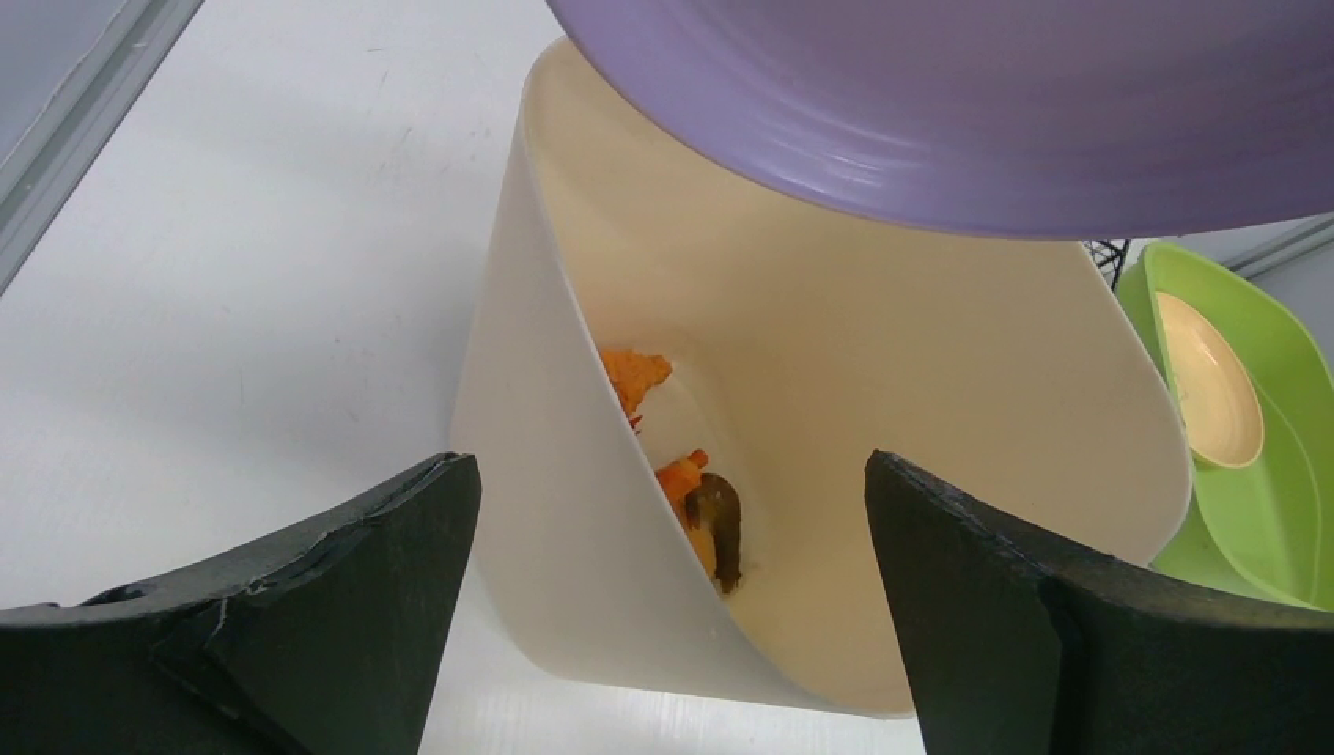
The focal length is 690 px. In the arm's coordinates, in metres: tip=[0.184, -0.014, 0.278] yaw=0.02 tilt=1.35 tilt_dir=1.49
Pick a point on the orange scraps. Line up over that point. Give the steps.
Orange scraps: at (636, 378)
Going straight down, the gripper lands at: (478, 612)
Gap right in the image ≈ 0.080 m
Gap up in the image ≈ 0.149 m
Image right, in the arm's axes = (cos(yaw), sin(yaw)) = (cos(0.02), sin(0.02)) = (1.000, 0.020)
Image up, in the arm's axes = (-sin(yaw), cos(yaw)) = (-0.020, 1.000)
Move = gap right * image right + gap up * image up = 0.080 * (1.000, 0.020) + 0.149 * (-0.020, 1.000) = (0.077, 0.151) m
New position = tip + move = (0.184, -0.014) + (0.077, 0.151) = (0.261, 0.137) m
Length of the move = sqrt(0.077^2 + 0.151^2) = 0.169 m
Lined up before the move (within 0.02 m)? 0.169 >= 0.02, so no
